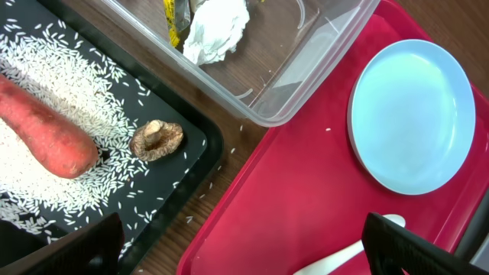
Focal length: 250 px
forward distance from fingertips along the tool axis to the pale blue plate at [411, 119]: 8.8 inches
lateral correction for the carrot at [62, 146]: left: 5.4 inches
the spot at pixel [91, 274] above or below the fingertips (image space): below
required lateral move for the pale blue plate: right
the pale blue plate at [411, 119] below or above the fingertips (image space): above
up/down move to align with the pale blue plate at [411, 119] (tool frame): down: 1.8 inches
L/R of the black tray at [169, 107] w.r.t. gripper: left
